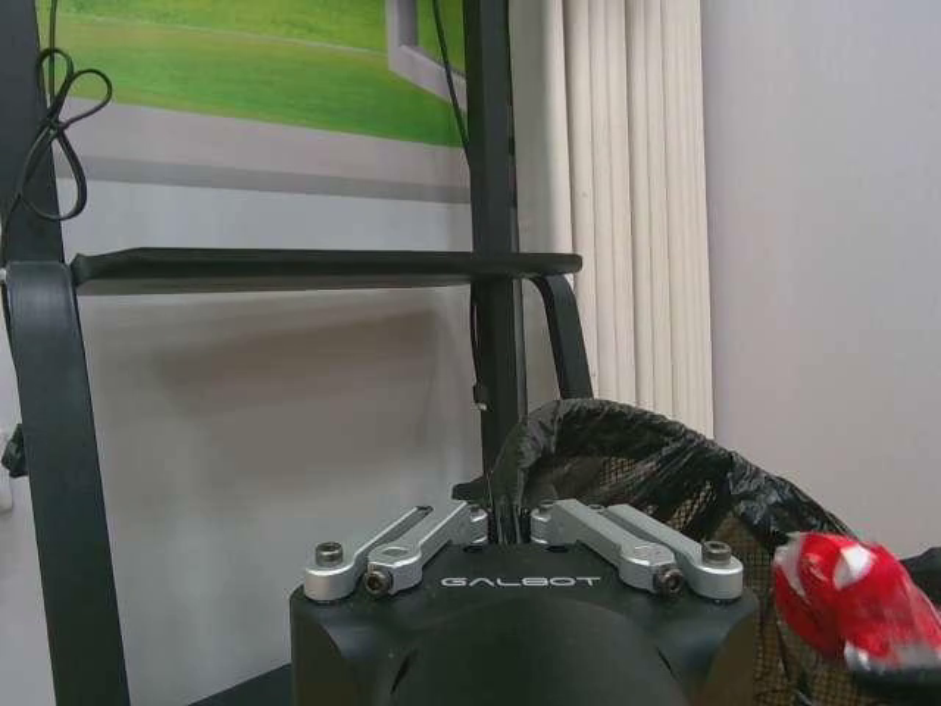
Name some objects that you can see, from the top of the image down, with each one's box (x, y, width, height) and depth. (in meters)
1. black metal rack: [0, 0, 591, 706], 0.391 m
2. green picture: [57, 0, 406, 146], 0.765 m
3. beige curtain: [510, 0, 202, 434], 0.873 m
4. black trash bag: [454, 400, 431, 306], 0.288 m

